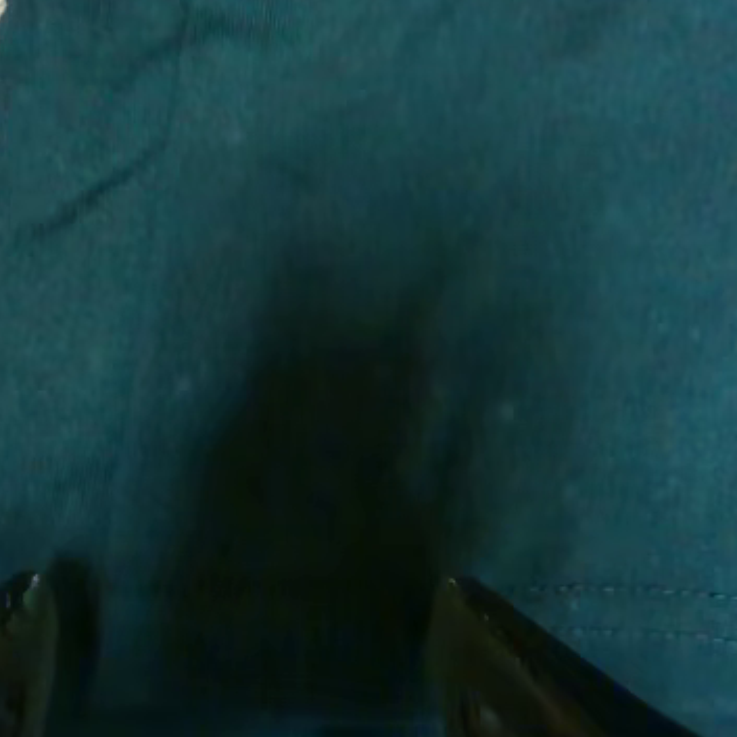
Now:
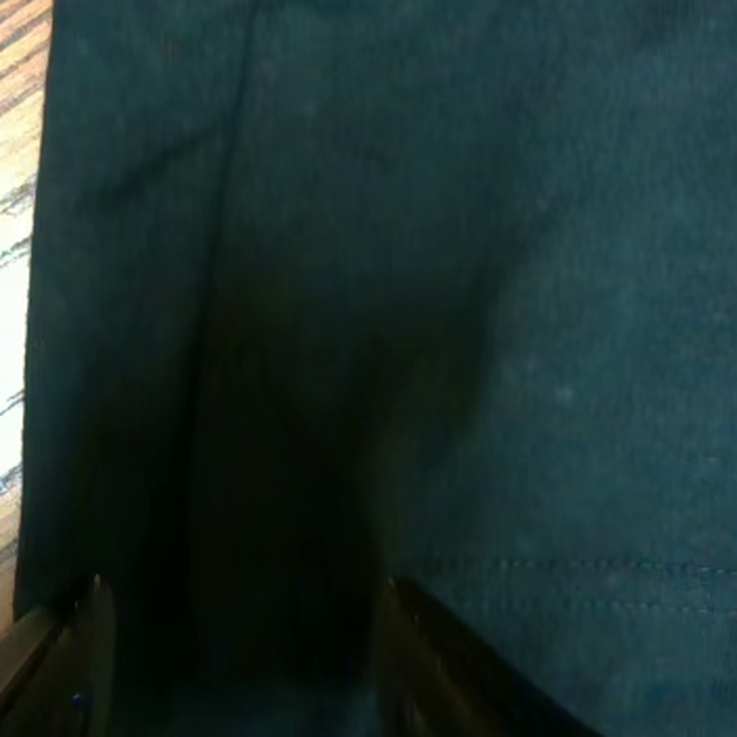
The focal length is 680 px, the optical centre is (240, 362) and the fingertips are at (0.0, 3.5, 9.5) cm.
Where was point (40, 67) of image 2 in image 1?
out of view
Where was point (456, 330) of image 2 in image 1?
[386, 356]
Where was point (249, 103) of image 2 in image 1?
[177, 135]
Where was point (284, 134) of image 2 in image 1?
[213, 163]
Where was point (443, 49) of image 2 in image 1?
[362, 70]
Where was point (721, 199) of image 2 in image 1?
[660, 206]
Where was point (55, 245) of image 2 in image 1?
out of view
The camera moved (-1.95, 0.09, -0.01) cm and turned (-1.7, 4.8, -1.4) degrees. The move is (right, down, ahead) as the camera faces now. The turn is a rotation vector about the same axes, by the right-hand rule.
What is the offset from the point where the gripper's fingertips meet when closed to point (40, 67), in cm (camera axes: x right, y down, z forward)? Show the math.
Match in image 1: out of view, so can't triangulate
Depth ≈ 10.6 cm
Right of the camera = (x - centre x) * depth / focal length = (40 - 240) * 10.6 / 680 = -3.1 cm
Down from the camera = (y - centre y) * depth / focal length = (67 - 362) * 10.6 / 680 = -4.6 cm
From the fingertips = (right, down, depth) - fingertips = (-3.1, -4.6, 10.6) - (0.0, 3.5, 9.5) = (-3.1, -8.1, 1.1) cm
Is that point where the fingertips would close? no
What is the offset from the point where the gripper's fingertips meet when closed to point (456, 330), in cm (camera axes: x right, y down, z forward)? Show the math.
Match in image 1: (386, 356)
Lens distortion: small
Without the rotation = (386, 356) rotated by (1.7, -4.8, 1.4) degrees = (328, 339)
Disparity in x = 328 - 456 = -128 px
Pixels from centre = 328 - 240 = 88 px
Depth = (focal length * move right - pixels from centre * move ahead) / disparity = (680 * (-1.95) - 88 * (-0.01)) / (-128) = (-1326 - (-0.88)) / (-128) = -1325.12 / (-128) = 10.4 cm
Right of the camera = (x - centre x) * depth / focal length = (456 - 240) * 10.4 / 680 = 3.3 cm
Down from the camera = (y - centre y) * depth / focal length = (330 - 362) * 10.4 / 680 = -0.5 cm
From the fingertips = (right, down, depth) - fingertips = (3.3, -0.5, 10.4) - (0.0, 3.5, 9.5) = (3.3, -4.0, 0.9) cm
Is that point where the fingertips would close? no
